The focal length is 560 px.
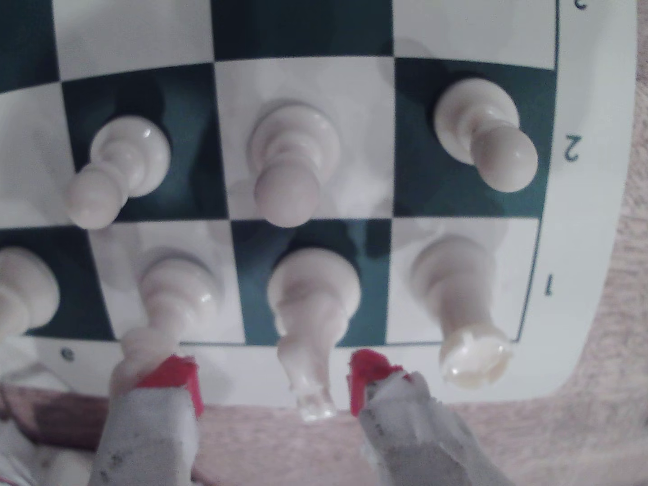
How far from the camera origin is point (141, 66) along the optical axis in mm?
109

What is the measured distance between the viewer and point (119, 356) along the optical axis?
0.148 m

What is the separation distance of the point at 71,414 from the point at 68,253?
67 mm

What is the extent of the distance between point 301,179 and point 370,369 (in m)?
0.040

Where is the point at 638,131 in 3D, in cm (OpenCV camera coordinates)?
(7.9, -2.8, 11.4)

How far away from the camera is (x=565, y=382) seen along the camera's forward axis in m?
0.152

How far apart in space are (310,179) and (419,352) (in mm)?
70

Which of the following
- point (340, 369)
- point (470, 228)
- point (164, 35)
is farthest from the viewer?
point (340, 369)

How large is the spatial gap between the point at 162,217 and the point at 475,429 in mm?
113

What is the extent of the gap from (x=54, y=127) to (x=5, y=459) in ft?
0.413

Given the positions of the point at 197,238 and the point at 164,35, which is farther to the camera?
the point at 197,238

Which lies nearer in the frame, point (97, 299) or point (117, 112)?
point (117, 112)

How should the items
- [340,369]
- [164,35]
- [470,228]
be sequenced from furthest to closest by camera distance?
[340,369]
[470,228]
[164,35]

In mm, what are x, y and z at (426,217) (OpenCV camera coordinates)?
(23, -6, 126)

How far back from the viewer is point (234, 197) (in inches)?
4.87

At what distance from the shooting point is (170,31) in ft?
0.346

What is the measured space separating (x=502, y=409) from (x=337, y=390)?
53mm

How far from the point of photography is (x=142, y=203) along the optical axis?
0.125 meters

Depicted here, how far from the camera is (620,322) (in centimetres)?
14.1

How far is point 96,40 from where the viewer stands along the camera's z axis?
106mm

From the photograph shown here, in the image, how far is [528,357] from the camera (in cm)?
14.5

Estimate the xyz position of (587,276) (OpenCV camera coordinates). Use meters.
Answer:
(0.070, 0.008, 0.132)
